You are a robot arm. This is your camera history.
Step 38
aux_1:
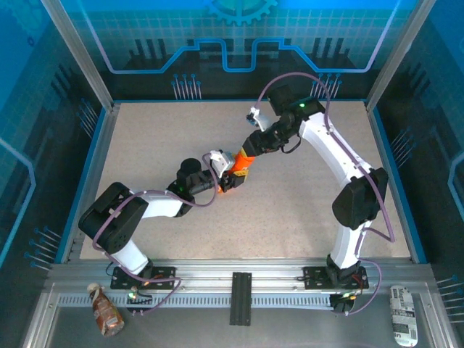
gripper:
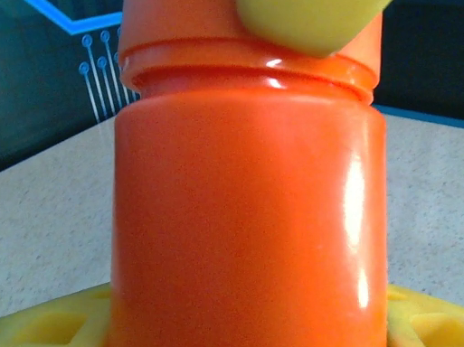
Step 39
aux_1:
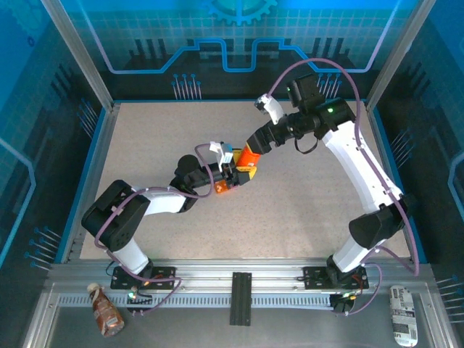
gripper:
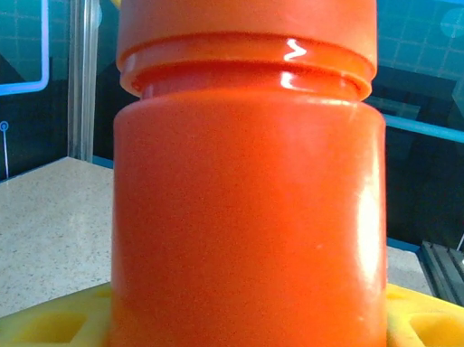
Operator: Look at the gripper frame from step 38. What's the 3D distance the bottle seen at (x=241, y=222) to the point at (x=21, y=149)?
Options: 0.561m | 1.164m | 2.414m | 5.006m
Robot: 0.561m
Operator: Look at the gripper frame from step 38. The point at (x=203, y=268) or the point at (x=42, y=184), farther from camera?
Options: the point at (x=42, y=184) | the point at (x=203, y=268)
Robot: the point at (x=42, y=184)
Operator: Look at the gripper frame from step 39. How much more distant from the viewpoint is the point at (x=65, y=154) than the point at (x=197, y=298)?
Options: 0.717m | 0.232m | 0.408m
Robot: 0.717m
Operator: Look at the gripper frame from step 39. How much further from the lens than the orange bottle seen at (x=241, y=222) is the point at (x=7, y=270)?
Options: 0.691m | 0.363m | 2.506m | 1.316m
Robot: 0.363m
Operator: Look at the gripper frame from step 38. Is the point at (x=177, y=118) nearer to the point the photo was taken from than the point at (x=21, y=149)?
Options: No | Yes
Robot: Yes
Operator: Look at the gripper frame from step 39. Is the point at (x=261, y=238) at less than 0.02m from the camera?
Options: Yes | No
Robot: No
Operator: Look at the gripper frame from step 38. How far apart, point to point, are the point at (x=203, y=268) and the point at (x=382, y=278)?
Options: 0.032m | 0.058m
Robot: 0.032m
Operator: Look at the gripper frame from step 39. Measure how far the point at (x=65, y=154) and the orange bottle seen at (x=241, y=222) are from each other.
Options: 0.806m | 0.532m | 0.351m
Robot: 0.806m
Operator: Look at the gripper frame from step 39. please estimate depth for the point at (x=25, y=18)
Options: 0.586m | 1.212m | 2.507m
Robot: 0.586m
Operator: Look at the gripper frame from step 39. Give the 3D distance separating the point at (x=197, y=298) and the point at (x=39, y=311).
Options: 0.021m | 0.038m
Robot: 0.038m
